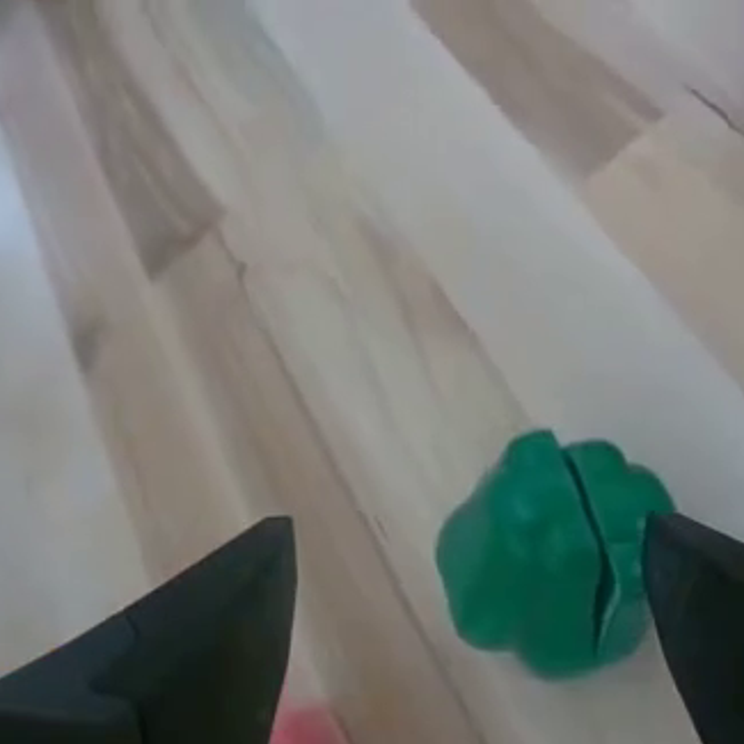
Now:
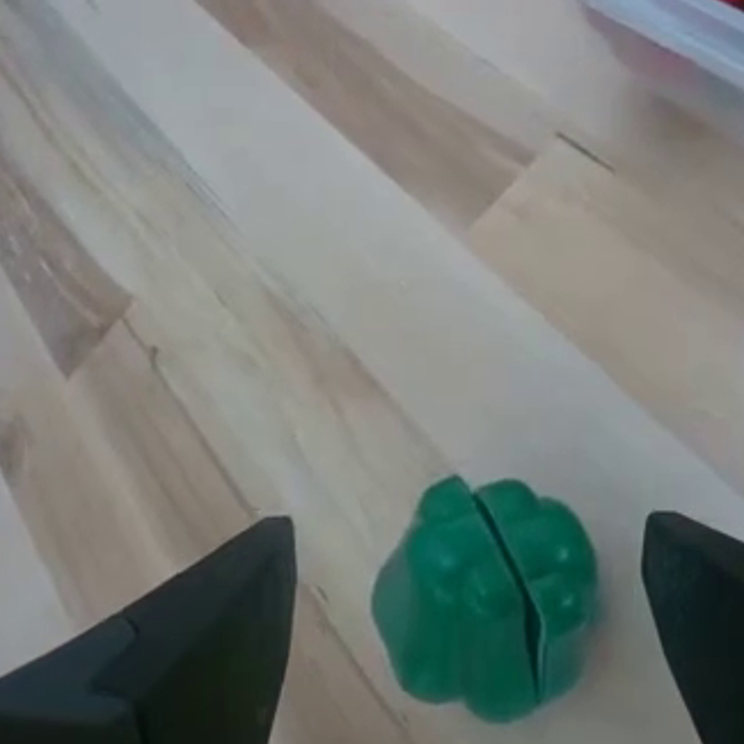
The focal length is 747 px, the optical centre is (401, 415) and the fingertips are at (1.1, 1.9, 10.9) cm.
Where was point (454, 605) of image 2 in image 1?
[526, 558]
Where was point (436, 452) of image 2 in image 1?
[513, 400]
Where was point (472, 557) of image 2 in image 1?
[553, 513]
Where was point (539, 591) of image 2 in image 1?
[616, 556]
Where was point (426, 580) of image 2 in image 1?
[502, 530]
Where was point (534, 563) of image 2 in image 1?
[615, 527]
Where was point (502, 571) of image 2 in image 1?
[583, 530]
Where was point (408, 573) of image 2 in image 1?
[484, 521]
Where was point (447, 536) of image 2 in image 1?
[530, 489]
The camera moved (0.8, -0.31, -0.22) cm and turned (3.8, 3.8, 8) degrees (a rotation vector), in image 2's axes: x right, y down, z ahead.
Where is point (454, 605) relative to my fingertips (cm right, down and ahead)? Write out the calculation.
In image 1: (526, 558)
Lens distortion: small
With the camera's turn undone = (526, 558) rotated by (-3.8, -3.8, -8) degrees = (499, 593)
Shift in x = 499 - 454 = 45 px
Pixels from centre = 499 - 401 = 98 px
Depth = (focal length * move right - pixels from centre * move ahead) / shift = (747 * 0.8 - 98 * (-0.22)) / 45 = (597.6 - (-21.56)) / 45 = 619.16 / 45 = 13.8 cm
Right of the camera = (x - centre x) * depth / focal length = (454 - 401) * 13.8 / 747 = 1.0 cm
Down from the camera = (y - centre y) * depth / focal length = (605 - 415) * 13.8 / 747 = 3.5 cm
From the fingertips = (right, down, depth) - fingertips = (1.0, 3.5, 13.8) - (1.1, 1.9, 10.9) = (-0.1, 1.6, 2.9) cm
Between the fingers? no
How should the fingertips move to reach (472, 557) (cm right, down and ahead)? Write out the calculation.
In image 1: (553, 513)
Lens distortion: small
With the camera's turn undone = (553, 513) rotated by (-3.8, -3.8, -8) degrees = (519, 544)
Shift in x = 519 - 472 = 47 px
Pixels from centre = 519 - 401 = 118 px
Depth = (focal length * move right - pixels from centre * move ahead) / shift = (747 * 0.8 - 118 * (-0.22)) / 47 = (597.6 - (-25.96)) / 47 = 623.56 / 47 = 13.3 cm
Right of the camera = (x - centre x) * depth / focal length = (472 - 401) * 13.3 / 747 = 1.3 cm
Down from the camera = (y - centre y) * depth / focal length = (557 - 415) * 13.3 / 747 = 2.5 cm
From the fingertips = (right, down, depth) - fingertips = (1.3, 2.5, 13.3) - (1.1, 1.9, 10.9) = (0.2, 0.6, 2.4) cm
Between the fingers? no
